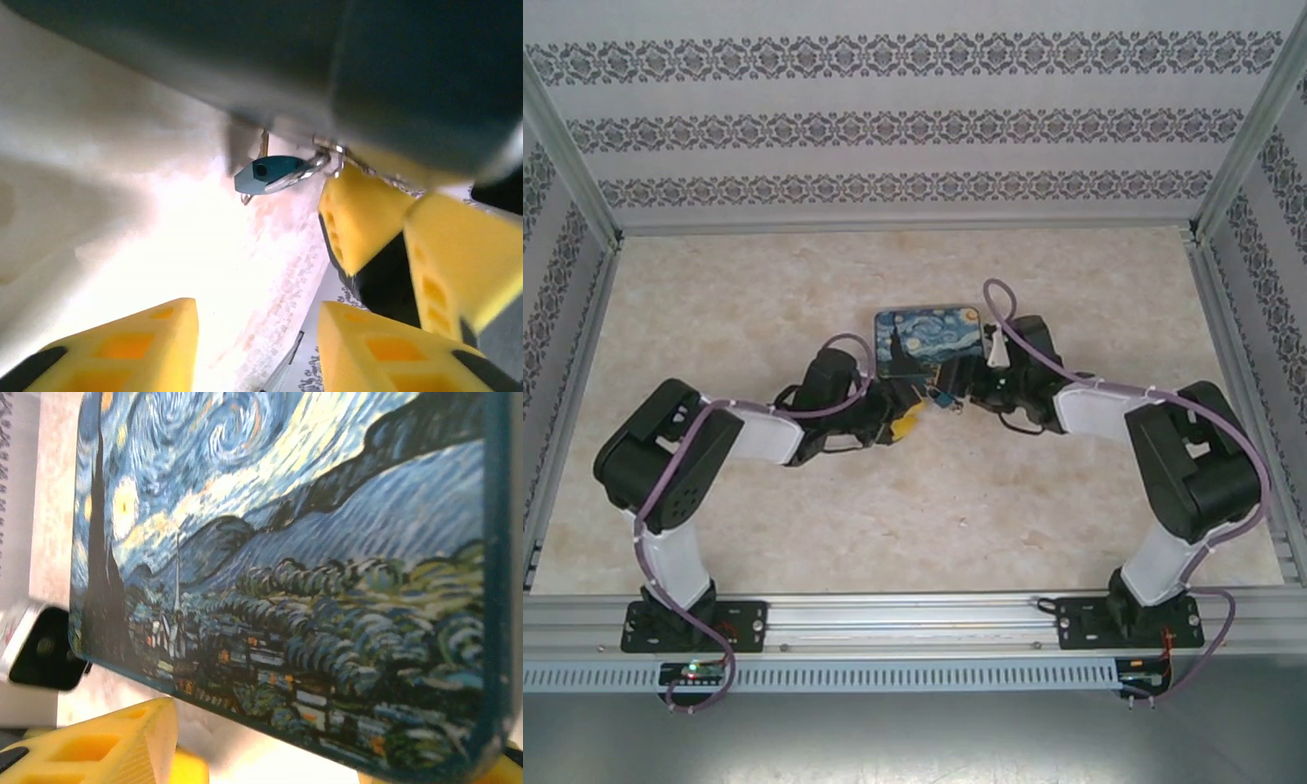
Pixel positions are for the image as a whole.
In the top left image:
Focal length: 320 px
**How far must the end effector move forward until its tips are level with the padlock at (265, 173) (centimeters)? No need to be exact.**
4 centimeters

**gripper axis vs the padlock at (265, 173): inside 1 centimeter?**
no

